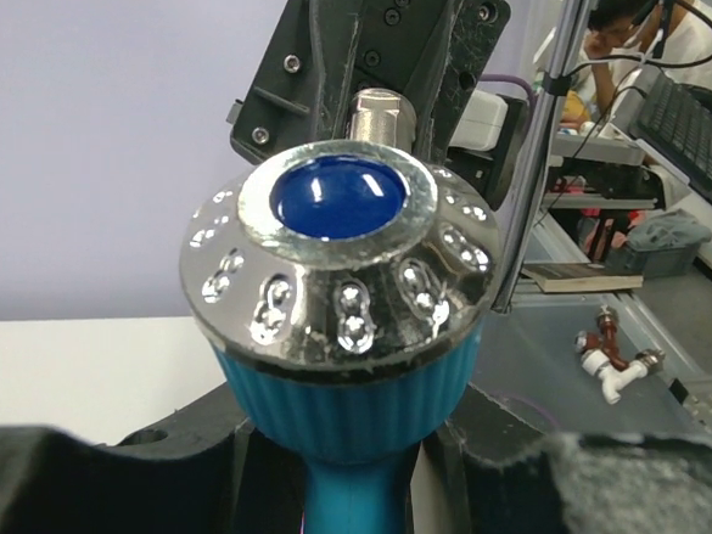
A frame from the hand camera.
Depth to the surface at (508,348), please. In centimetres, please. About 85.8cm.
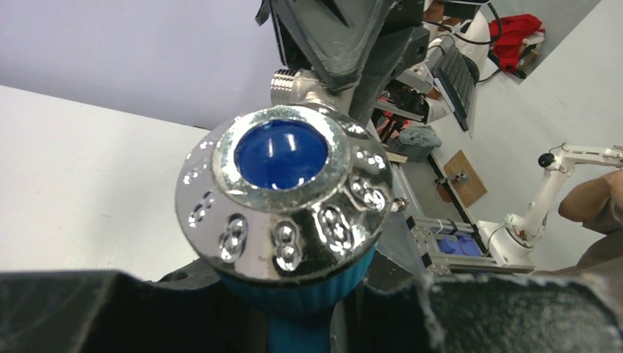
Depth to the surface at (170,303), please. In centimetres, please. About 4.4cm.
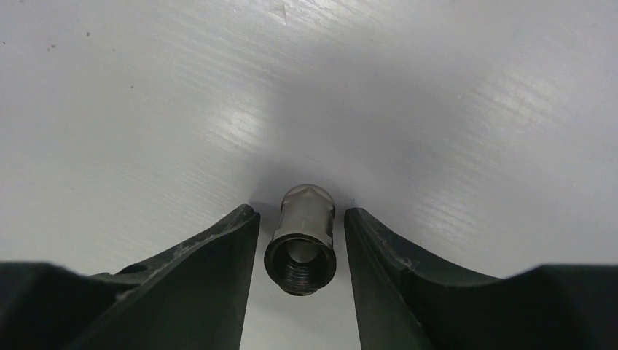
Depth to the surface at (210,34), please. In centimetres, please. About 13.0cm.
